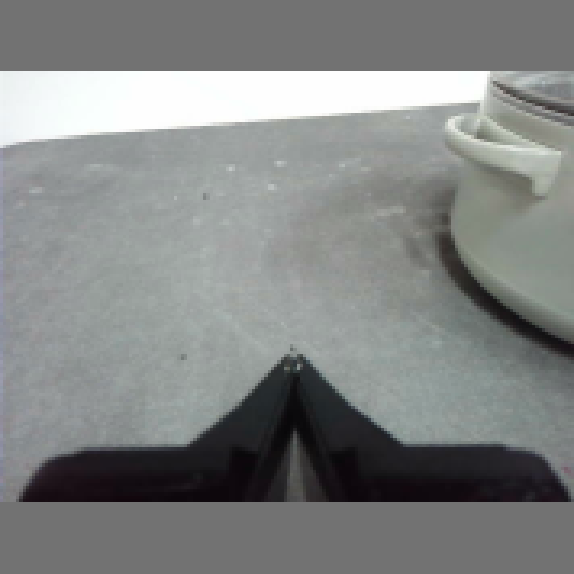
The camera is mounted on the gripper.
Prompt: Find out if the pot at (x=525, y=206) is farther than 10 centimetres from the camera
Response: yes

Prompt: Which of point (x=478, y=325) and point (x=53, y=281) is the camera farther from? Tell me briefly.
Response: The farther one is point (x=53, y=281).

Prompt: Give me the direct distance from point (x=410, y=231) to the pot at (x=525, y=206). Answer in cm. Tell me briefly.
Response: Straight line: 15.6 centimetres.

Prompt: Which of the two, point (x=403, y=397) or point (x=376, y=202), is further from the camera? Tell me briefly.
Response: Point (x=376, y=202) is farther.

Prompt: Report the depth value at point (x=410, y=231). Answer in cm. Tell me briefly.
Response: Around 37.8 centimetres.

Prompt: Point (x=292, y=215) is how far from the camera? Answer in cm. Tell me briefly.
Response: It's 41.3 centimetres away.

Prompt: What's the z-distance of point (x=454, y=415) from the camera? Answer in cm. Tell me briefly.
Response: Around 22.3 centimetres.

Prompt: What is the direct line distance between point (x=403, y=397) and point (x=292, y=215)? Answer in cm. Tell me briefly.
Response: I get 23.4 centimetres.

